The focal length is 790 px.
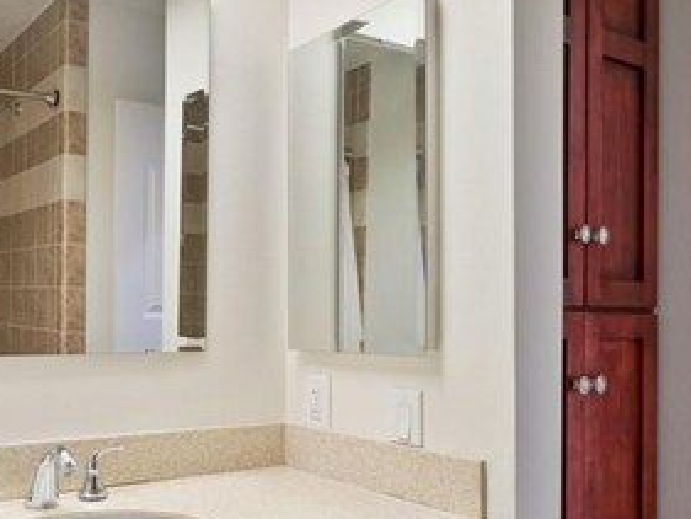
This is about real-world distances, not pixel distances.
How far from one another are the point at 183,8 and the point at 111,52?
22 centimetres

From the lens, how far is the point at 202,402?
1.82 meters

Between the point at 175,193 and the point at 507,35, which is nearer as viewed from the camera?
the point at 507,35

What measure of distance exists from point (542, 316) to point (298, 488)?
0.63 meters

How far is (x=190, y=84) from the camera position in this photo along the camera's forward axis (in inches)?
72.2

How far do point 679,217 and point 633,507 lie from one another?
670 mm

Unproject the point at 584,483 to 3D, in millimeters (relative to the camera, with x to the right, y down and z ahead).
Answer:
(484, 466, 1681)

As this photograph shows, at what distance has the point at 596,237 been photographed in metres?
1.71

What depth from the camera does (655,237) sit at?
193 centimetres

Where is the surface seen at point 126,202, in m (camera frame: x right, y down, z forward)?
(-0.49, -0.13, 1.72)

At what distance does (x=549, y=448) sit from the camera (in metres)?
1.49

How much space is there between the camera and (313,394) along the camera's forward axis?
187cm

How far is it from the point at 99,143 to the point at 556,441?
112cm

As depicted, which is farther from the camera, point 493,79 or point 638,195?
point 638,195

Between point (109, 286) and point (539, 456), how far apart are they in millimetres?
947

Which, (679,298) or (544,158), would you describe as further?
(679,298)

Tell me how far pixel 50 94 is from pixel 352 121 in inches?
26.0

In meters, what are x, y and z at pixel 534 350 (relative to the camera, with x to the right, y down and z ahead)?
(0.34, 0.17, 1.49)

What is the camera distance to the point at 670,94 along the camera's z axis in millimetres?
1965

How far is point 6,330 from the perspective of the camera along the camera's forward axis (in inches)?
60.4

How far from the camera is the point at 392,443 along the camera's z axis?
65.1 inches
